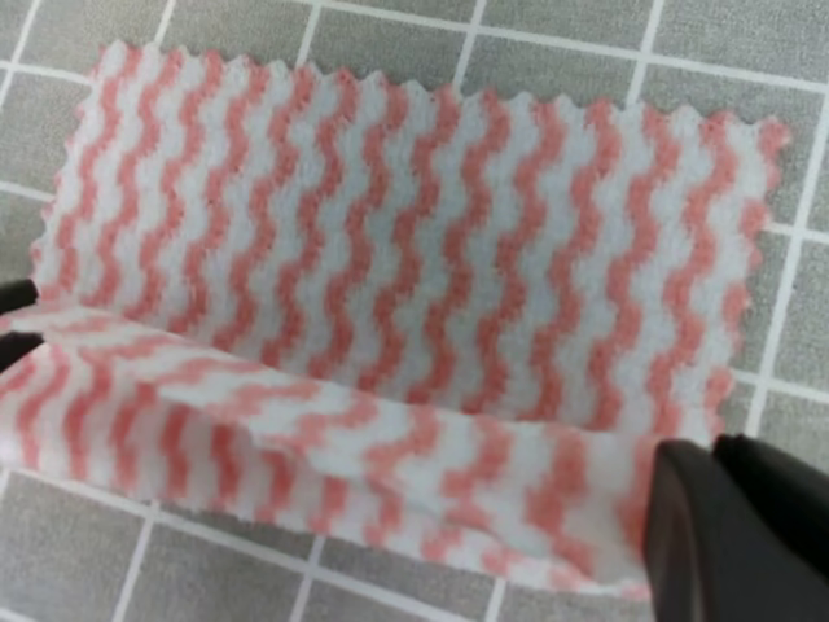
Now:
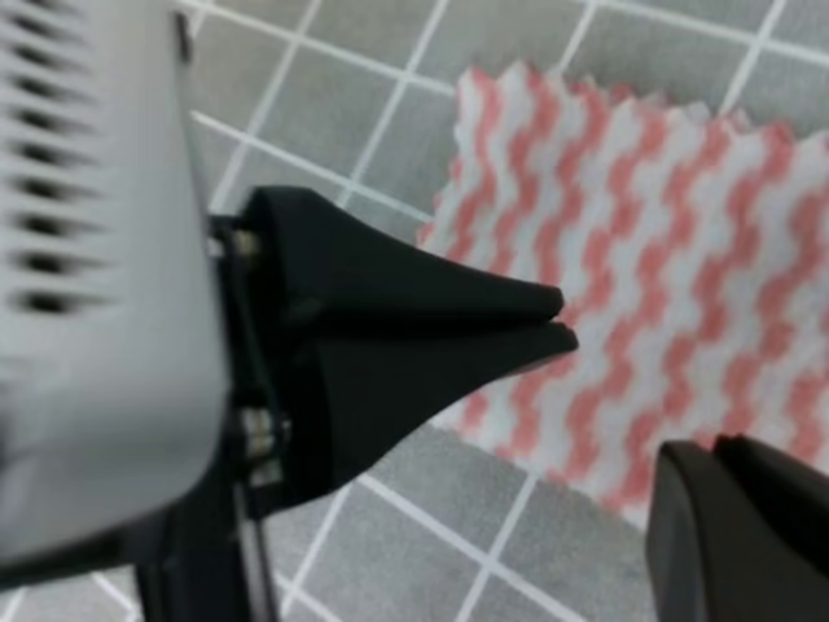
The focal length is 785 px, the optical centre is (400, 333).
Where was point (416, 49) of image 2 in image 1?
[18, 41]
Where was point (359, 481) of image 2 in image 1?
[14, 469]
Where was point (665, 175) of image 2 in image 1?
[260, 125]
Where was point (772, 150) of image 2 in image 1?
[343, 93]
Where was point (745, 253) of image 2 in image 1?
[334, 182]
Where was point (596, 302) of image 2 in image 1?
[219, 247]
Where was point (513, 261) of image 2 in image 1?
[138, 222]
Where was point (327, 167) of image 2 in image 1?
out of view
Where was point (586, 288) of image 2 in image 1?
[208, 236]
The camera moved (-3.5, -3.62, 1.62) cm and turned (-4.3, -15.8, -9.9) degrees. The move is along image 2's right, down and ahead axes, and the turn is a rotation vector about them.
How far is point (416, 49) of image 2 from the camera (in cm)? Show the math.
Match in image 1: (18, 41)
Lens distortion: small
Without the rotation = (18, 41) rotated by (4.3, 15.8, 9.9) degrees = (307, -42)
Parallax in x = 307 − 416 = -109 px
Pixels from centre = 307 − 400 = -93 px
Depth = (focal length × move right − pixels from centre × move ahead) ÷ parallax = (785 × (-3.5) − (-93) × 1.62) ÷ (-109) = (-2747.5 − (-150.66)) ÷ (-109) = -2596.84 ÷ (-109) = 23.8 cm
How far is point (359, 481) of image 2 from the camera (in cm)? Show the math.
Match in image 1: (14, 469)
Lens distortion: small
Without the rotation = (14, 469) rotated by (4.3, 15.8, 9.9) degrees = (246, 356)
Parallax in y = 356 − 481 = -125 px
Pixels from centre = 356 − 333 = 23 px
Depth = (focal length × move down − pixels from centre × move ahead) ÷ parallax = (785 × (-3.62) − 23 × 1.62) ÷ (-125) = (-2841.7 − 37.26) ÷ (-125) = -2878.96 ÷ (-125) = 23.0 cm
